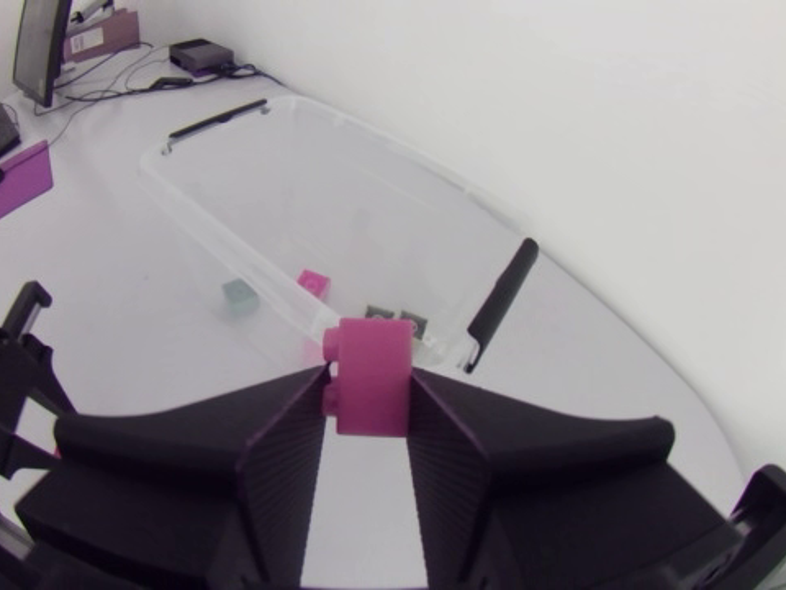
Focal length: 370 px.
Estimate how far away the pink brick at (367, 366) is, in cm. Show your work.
Real span ≈ 3.2 cm
Opposite edges: (367, 318), (367, 435)
Apparent span = 435 - 318 = 117 px
Depth = focal length × real span / apparent span = 370 × 3.2 / 117 = 10.1 cm
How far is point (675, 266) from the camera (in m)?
0.384
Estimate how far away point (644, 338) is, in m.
0.457
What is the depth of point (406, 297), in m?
0.396
